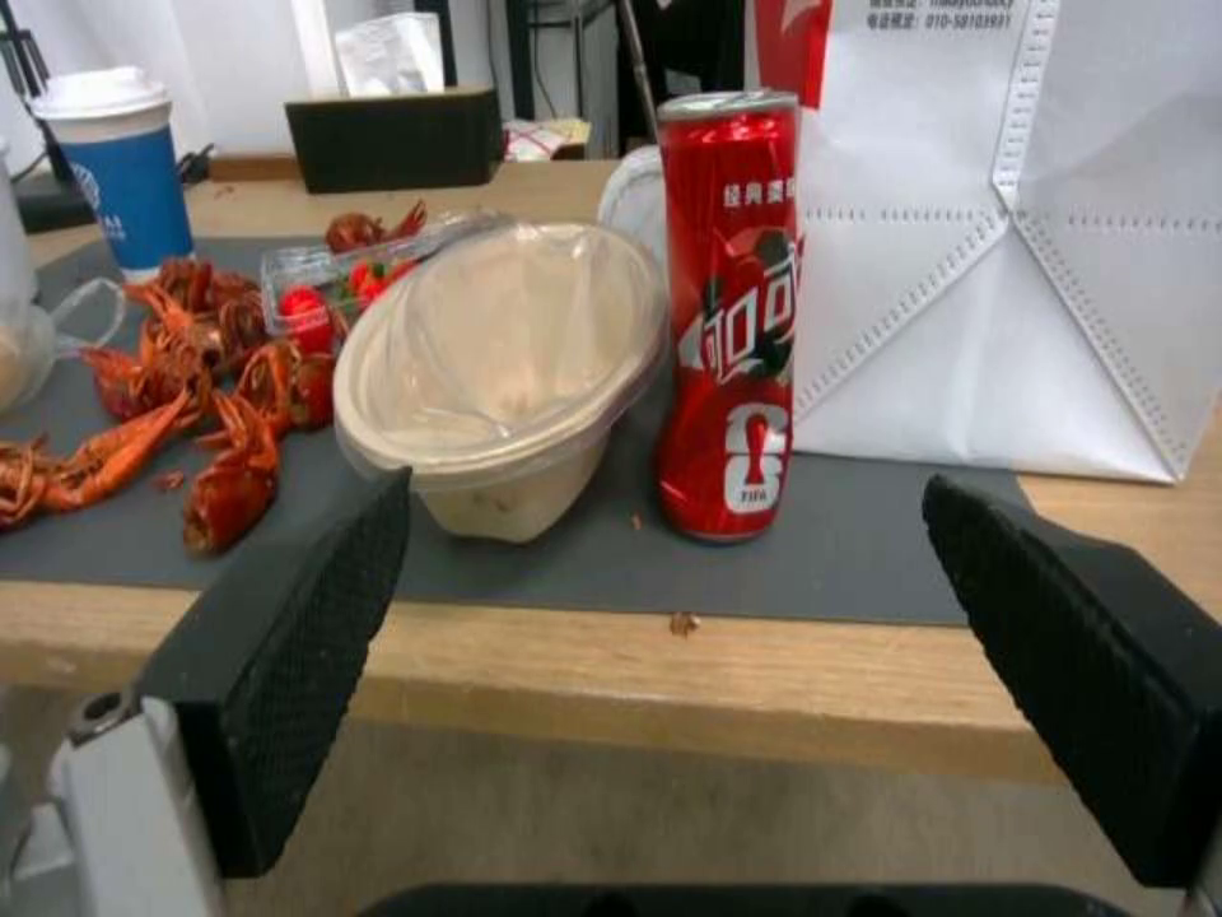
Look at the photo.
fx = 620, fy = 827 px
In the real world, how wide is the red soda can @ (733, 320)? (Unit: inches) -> I'd estimate 1.9in.
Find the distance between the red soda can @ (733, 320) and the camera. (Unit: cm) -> Somewhere near 23.9cm.
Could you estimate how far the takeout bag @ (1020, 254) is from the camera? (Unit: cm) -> Somewhere near 27.4cm.
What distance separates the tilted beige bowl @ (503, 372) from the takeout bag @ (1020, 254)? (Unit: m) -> Approximately 0.252m.
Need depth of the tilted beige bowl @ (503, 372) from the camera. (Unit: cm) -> Depth: 33.0cm.
